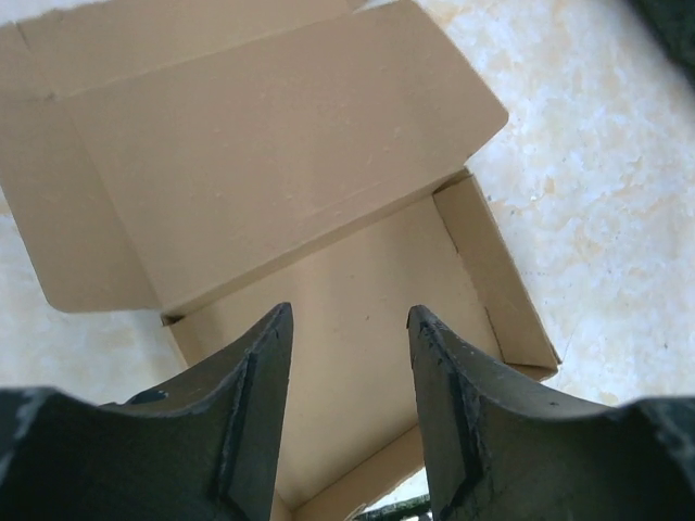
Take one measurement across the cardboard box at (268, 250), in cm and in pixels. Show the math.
Physical span ≈ 30.6 cm
Endpoints: (46, 297), (485, 205)
Apparent span = sqrt((485 - 46)^2 + (297 - 205)^2) = 449 px
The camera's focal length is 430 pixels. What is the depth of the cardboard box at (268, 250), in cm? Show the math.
Depth = focal length * physical span / apparent span = 430 * 30.6 / 449 = 29.3 cm
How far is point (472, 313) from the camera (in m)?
0.40
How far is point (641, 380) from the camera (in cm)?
46.9
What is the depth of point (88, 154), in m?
0.29
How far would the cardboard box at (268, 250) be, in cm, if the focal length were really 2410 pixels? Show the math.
Depth = focal length * physical span / apparent span = 2410 * 30.6 / 449 = 164.2 cm
